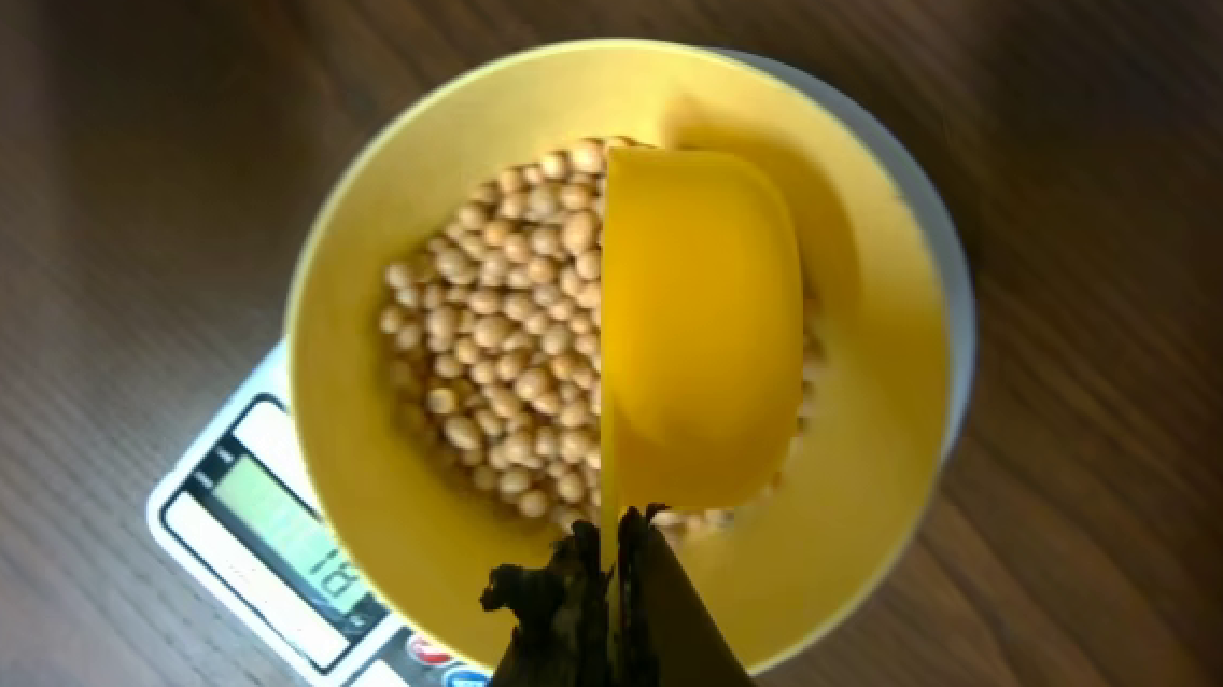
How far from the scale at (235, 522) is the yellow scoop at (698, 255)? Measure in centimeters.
My estimate is 16 cm.
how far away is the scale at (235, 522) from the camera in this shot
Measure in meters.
About 0.20 m from the camera.
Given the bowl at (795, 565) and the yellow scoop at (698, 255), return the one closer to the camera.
It looks like the yellow scoop is nearer.
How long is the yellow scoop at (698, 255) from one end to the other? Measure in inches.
It comes to about 2 in.
